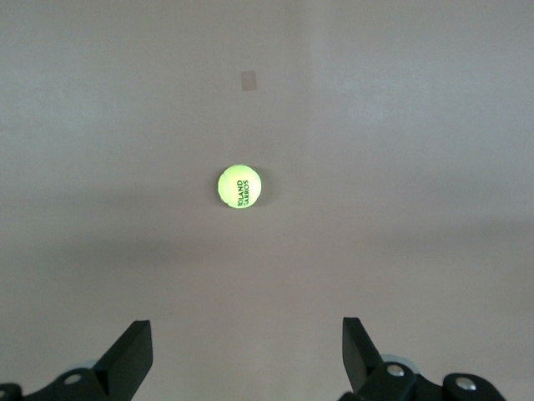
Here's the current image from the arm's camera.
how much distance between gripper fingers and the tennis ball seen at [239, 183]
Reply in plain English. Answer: approx 0.337 meters
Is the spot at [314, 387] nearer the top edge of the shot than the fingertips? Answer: no
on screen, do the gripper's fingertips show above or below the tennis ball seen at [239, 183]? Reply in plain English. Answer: In the camera image, the gripper's fingertips are below the tennis ball seen at [239, 183].
